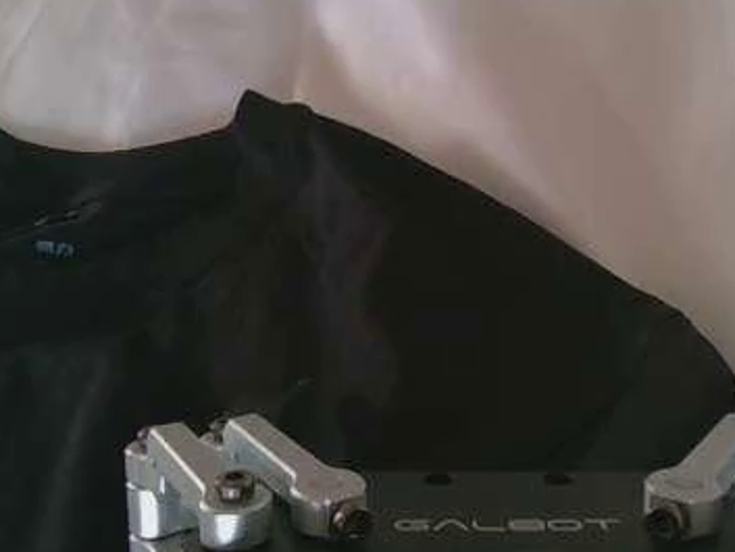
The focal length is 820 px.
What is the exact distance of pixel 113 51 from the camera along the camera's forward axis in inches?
15.11

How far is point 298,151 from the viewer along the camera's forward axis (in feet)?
0.961

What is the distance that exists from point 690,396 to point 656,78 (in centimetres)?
11.2

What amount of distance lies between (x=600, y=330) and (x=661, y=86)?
0.088m

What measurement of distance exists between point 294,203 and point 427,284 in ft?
0.225

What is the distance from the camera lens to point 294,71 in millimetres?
332

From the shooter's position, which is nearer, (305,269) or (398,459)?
(398,459)

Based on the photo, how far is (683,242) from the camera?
212 millimetres

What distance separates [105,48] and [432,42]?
17.1 cm

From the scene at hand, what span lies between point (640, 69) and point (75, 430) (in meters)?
0.211

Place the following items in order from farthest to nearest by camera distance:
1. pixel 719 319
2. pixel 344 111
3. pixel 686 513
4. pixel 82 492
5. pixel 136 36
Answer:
pixel 136 36 → pixel 344 111 → pixel 82 492 → pixel 719 319 → pixel 686 513

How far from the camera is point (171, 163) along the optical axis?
32.6cm

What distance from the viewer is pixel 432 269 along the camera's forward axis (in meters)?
0.244

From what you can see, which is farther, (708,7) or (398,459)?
(708,7)

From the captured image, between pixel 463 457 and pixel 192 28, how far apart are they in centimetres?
24.8

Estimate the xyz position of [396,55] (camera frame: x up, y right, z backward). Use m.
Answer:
(0.084, 0.011, -0.307)

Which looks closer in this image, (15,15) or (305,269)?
(305,269)

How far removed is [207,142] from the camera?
1.058ft

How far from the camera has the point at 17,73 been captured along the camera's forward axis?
40.7cm

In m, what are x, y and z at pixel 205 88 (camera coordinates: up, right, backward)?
(0.080, -0.068, -0.348)

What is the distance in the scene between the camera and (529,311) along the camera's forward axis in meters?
0.221

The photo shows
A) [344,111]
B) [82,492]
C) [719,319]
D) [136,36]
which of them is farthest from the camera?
[136,36]

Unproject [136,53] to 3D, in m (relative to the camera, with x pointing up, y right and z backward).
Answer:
(0.102, -0.105, -0.376)
